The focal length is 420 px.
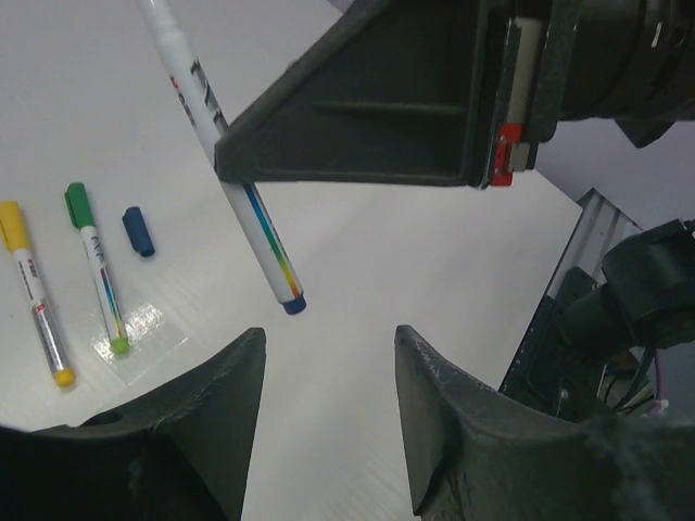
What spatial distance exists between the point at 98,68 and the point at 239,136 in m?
0.375

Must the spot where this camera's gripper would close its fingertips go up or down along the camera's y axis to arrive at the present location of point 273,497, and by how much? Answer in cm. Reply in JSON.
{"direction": "down", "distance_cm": 12.2}

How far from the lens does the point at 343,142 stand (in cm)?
13.7

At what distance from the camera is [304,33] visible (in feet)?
1.903

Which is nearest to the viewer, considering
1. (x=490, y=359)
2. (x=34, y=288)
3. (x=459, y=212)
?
(x=34, y=288)

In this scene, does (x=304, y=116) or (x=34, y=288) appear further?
(x=34, y=288)

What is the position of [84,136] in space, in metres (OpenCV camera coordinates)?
(-0.228, -0.109, 0.354)

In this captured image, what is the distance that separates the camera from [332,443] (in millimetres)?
295

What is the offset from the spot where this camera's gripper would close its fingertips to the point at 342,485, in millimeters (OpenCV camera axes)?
(1, 124, 134)

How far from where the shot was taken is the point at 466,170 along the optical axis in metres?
0.138

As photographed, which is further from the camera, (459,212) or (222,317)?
(459,212)

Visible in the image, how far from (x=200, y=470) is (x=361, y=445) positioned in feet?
0.798

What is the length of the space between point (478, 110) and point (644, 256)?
29.5cm

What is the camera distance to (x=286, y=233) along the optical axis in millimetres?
379

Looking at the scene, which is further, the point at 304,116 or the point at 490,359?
the point at 490,359

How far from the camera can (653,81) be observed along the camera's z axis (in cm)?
15.1

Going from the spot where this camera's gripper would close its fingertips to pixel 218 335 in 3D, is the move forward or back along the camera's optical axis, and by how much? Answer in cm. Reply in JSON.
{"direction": "forward", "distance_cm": 15.8}

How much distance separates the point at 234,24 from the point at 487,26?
19.85 inches

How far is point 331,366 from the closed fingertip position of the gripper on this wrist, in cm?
18.7

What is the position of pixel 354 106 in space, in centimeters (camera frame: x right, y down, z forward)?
(0.0, -5.0, 13.3)

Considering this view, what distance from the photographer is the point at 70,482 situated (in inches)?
1.84

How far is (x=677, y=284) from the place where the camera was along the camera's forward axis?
0.320 m

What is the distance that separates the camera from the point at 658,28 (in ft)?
0.456

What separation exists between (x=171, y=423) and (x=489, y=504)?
51 millimetres

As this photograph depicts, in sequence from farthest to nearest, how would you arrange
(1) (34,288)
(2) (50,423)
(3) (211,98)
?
1. (1) (34,288)
2. (2) (50,423)
3. (3) (211,98)

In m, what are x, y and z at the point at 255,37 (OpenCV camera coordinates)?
(-0.123, -0.287, 0.530)
